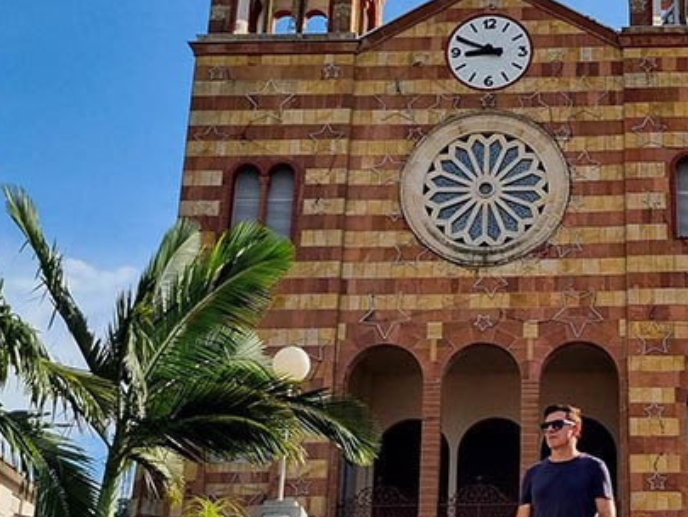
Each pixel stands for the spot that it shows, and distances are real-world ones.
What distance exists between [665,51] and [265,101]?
749 centimetres

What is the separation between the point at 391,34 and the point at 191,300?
1243 cm

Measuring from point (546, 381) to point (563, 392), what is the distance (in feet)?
1.24

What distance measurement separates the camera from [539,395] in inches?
912

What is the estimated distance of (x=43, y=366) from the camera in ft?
44.3

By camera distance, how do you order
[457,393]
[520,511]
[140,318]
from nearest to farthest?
[520,511], [140,318], [457,393]

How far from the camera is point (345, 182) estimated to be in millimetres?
24842

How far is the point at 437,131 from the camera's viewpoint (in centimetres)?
2506

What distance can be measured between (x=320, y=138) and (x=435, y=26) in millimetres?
3181

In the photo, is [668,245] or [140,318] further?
[668,245]

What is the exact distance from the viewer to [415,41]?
25777mm

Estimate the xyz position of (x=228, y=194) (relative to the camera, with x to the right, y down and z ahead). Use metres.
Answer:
(-2.06, -1.17, 25.11)

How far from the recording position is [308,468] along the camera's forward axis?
22635mm

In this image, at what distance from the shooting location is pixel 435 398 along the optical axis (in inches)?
915

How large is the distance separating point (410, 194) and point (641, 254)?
14.2 ft

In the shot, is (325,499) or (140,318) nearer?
(140,318)

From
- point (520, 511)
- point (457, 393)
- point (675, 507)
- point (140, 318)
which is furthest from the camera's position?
point (457, 393)

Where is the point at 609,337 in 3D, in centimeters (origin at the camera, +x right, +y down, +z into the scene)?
(454, 136, 2302)

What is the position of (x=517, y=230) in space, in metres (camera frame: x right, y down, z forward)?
(3.09, -0.50, 24.07)

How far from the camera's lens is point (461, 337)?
23458 millimetres

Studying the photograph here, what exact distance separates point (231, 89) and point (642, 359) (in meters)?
9.17

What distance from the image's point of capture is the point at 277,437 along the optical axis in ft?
47.5
